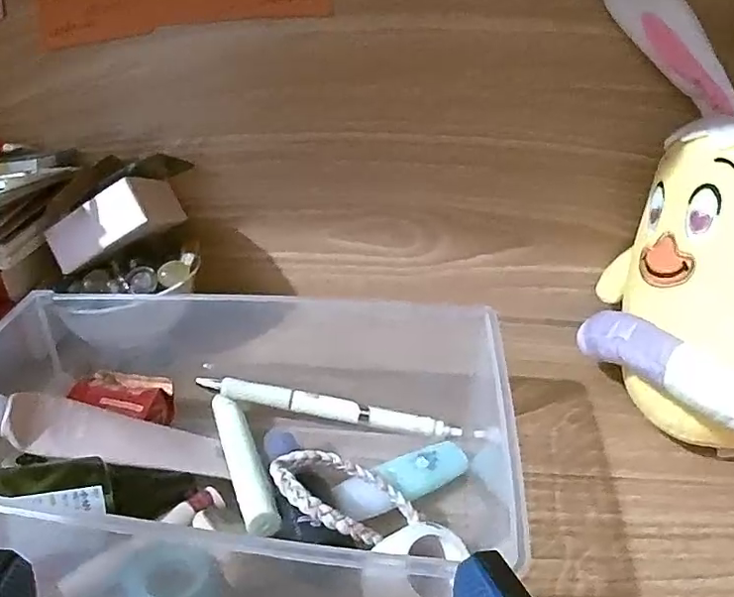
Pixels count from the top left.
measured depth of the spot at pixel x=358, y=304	304 millimetres
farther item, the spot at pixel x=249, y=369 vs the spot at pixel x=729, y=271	The spot at pixel x=249, y=369
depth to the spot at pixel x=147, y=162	370 millimetres
